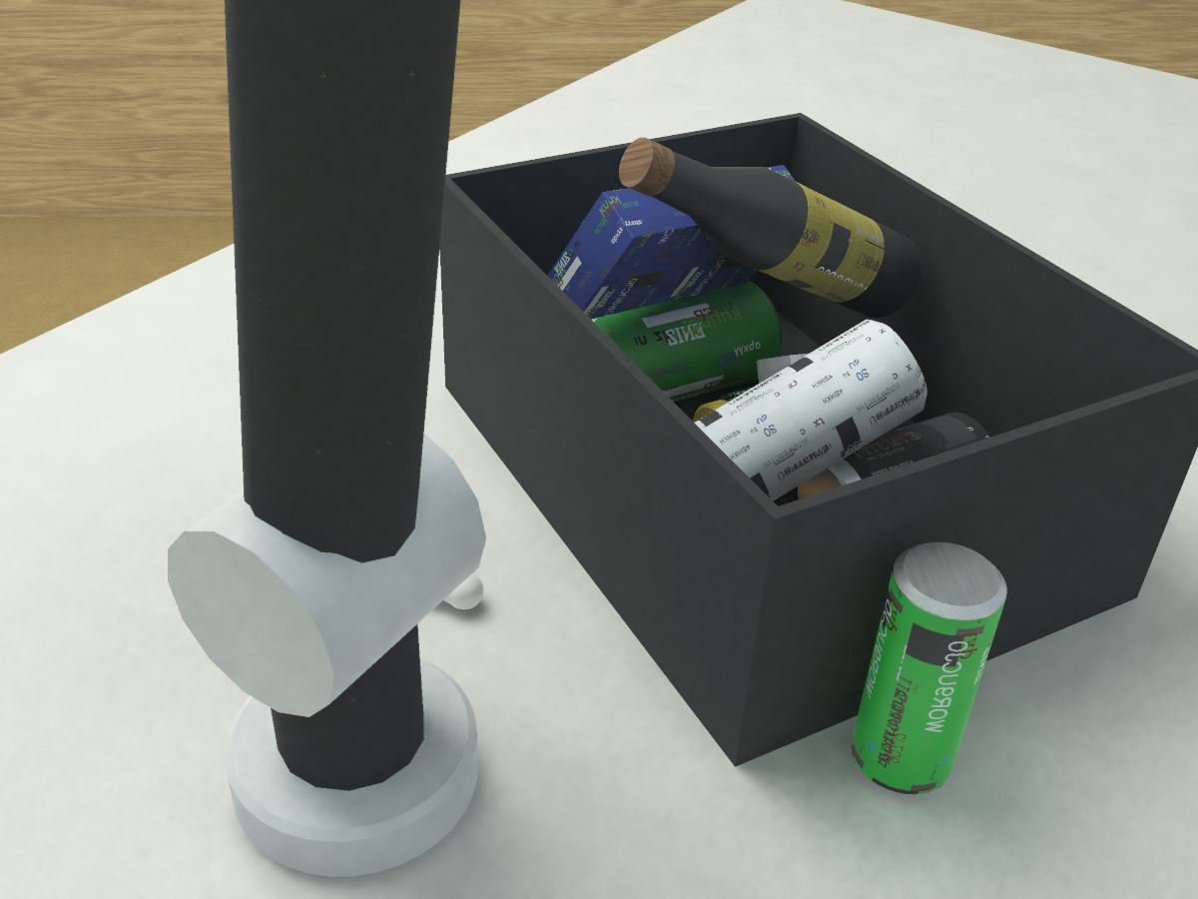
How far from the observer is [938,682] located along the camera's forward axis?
1.945ft

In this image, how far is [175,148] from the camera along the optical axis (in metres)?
3.079

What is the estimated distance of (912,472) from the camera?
58.9cm

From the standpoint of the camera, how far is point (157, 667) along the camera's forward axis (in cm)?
69.9

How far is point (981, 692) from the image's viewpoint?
0.708 meters

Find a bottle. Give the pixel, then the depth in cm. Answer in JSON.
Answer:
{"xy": [782, 228], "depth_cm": 75.9}

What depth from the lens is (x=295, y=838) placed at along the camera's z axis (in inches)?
22.74

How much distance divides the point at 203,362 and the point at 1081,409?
0.636m

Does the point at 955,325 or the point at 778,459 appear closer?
the point at 778,459

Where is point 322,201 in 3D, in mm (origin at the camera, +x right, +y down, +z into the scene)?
(-88, -79, 397)

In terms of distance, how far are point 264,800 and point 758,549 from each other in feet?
0.856

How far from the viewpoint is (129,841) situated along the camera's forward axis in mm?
607

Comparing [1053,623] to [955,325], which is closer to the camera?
[1053,623]

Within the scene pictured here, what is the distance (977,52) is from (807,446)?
1092mm

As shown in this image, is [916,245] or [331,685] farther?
[916,245]

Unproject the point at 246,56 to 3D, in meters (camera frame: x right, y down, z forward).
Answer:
(-0.107, -0.119, 0.377)

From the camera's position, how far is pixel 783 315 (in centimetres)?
103.7

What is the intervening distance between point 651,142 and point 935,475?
0.848 ft
